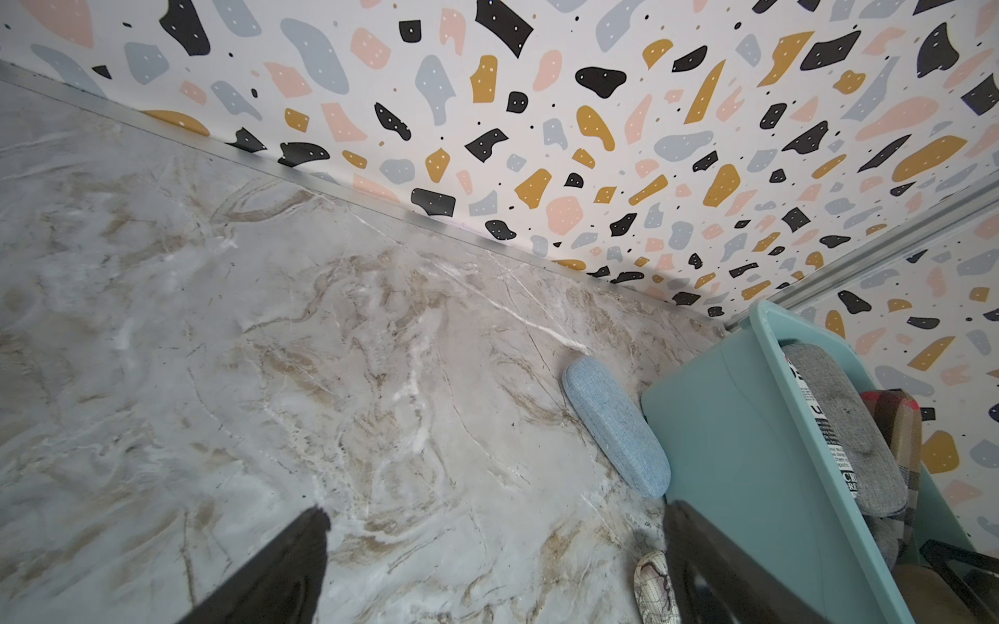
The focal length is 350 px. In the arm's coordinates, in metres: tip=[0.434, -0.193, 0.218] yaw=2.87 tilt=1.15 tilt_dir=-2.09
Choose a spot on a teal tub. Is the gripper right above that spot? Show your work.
Teal tub: pixel (730, 419)
Where the gripper would land: (352, 564)
Offset right in the picture ≈ 0.316 m
Offset up in the picture ≈ 0.115 m
Picture right, in the arm's axes = (cos(yaw), sin(yaw)) = (cos(2.87), sin(2.87)) = (-0.963, 0.268)
Picture up, in the arm's axes = (-sin(yaw), cos(yaw)) = (-0.268, -0.963)
Move = offset right * picture right + offset up * picture up = 0.316 * (-0.963, 0.268) + 0.115 * (-0.268, -0.963) = (-0.335, -0.026) m
Goal = tip + move = (0.434, -0.193) + (-0.335, -0.026) = (0.099, -0.219) m
Distance to move = sqrt((-0.335)^2 + (-0.026)^2) = 0.336 m
Lined up (within 0.02 m)? 0.336 >= 0.02, so no
